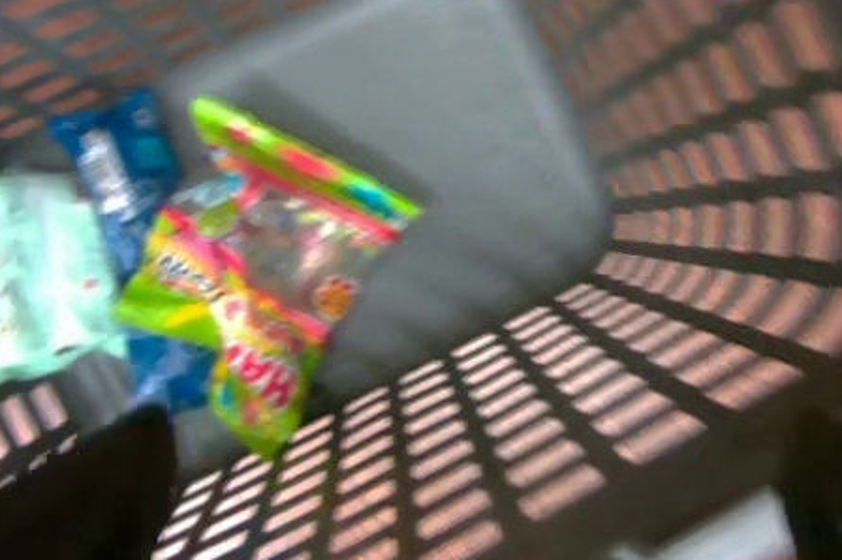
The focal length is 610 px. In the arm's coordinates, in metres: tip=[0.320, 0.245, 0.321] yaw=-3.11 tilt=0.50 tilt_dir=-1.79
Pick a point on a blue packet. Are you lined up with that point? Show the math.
Blue packet: pixel (121, 166)
Spot straight below the gripper: (407, 288)
Gap right in the picture ≈ -0.165 m
Gap up in the picture ≈ 0.071 m
Picture right, in the arm's axes = (cos(yaw), sin(yaw)) = (cos(-3.11), sin(-3.11)) = (-1.000, -0.032)
Picture up, in the arm's axes = (-sin(yaw), cos(yaw)) = (0.032, -1.000)
Move = gap right × picture right + gap up × picture up = -0.165 × (-1.000, -0.032) + 0.071 × (0.032, -1.000) = (0.167, -0.066) m
New position = tip + move = (0.320, 0.245) + (0.167, -0.066) = (0.487, 0.179) m
Length of the move = √(0.167² + (-0.066)²) = 0.180 m
Lined up (within 0.02 m)? 0.180 ≥ 0.02, so no
